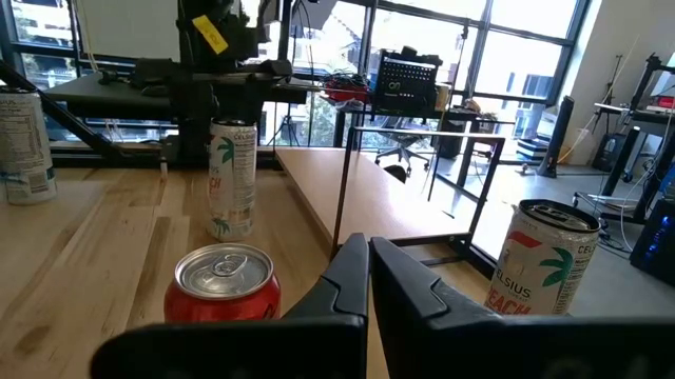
- tip-to-red can at (227, 283) offset: left 7.4 centimeters, down 5.6 centimeters, forward 5.9 centimeters
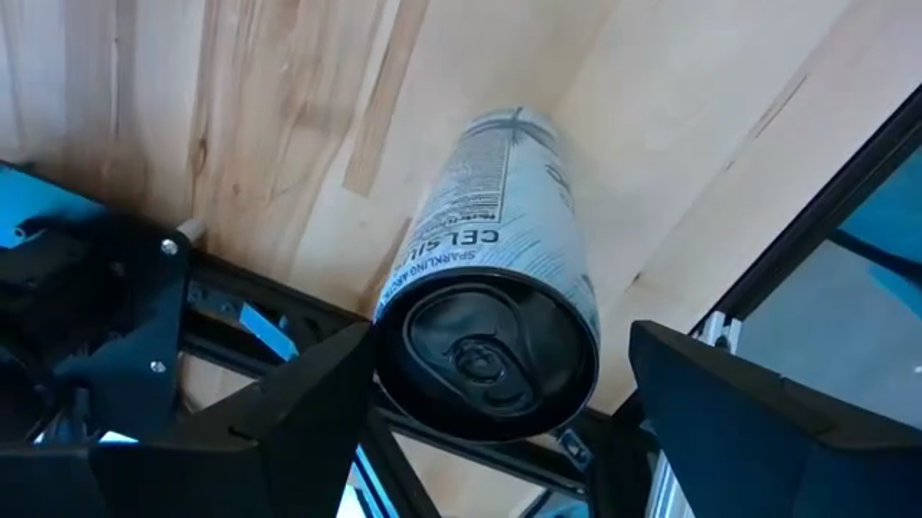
- tip-to-silver can at (497, 274) offset: left 0.3 centimeters, up 2.0 centimeters, back 0.5 centimeters
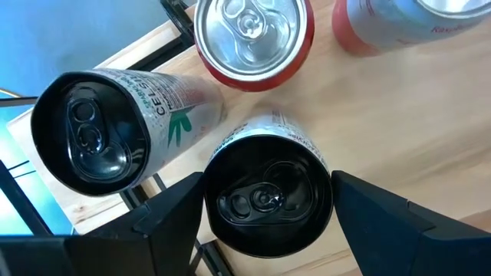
- tip-to-black-topped can at (268, 195) offset: left 0.1 centimeters, down 0.2 centimeters, back 0.6 centimeters
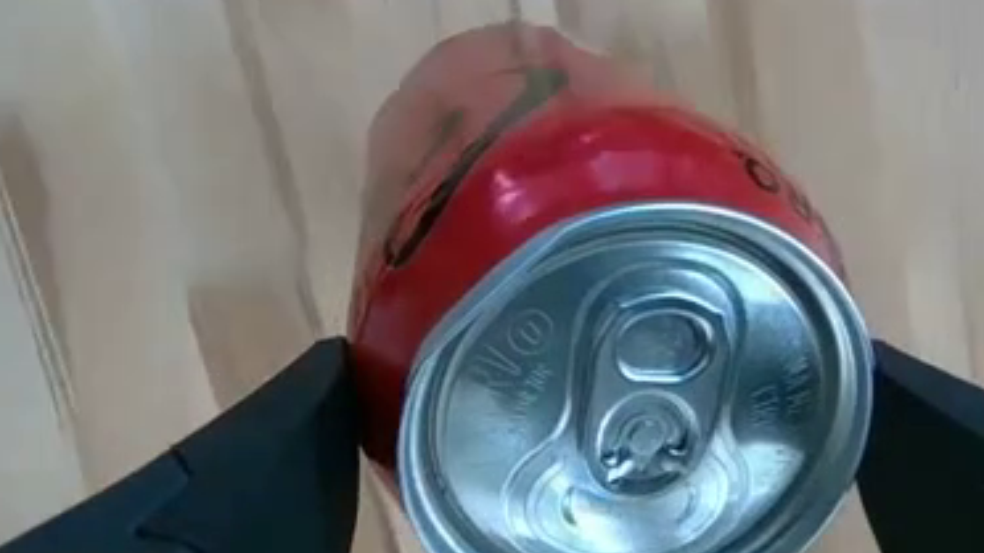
- tip-to-red can at (554, 178) offset: left 0.9 centimeters, up 3.0 centimeters, back 1.3 centimeters
